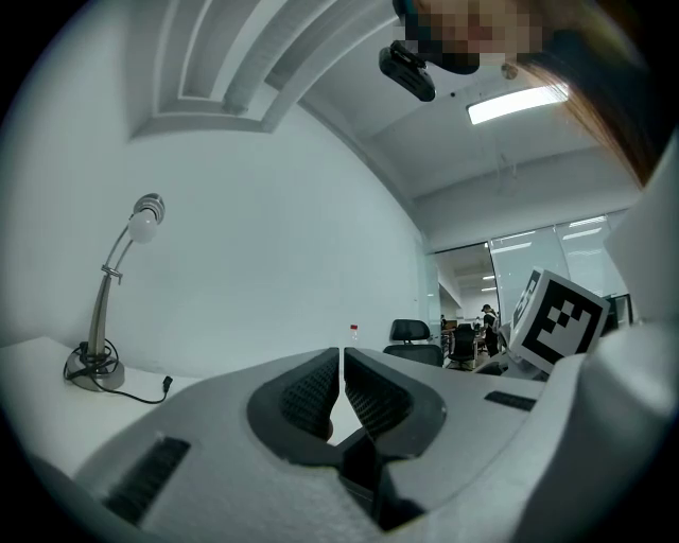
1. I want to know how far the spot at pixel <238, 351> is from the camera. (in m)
Somewhere near 0.452 m.
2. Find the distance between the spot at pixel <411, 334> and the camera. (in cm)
That's 121.4 cm.
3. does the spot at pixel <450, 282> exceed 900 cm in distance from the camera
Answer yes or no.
No
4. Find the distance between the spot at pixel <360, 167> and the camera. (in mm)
1319 mm or so.
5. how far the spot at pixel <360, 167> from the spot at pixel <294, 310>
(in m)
About 1.365 m apart.
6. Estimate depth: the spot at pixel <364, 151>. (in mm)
It's about 1783 mm away.
